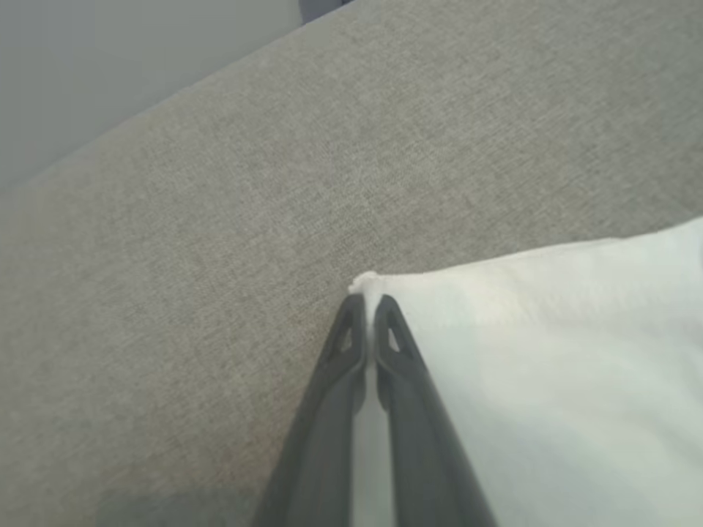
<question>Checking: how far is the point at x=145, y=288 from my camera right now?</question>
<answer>~135 mm</answer>
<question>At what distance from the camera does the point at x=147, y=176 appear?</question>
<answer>~154 mm</answer>
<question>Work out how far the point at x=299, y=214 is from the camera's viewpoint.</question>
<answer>~137 mm</answer>
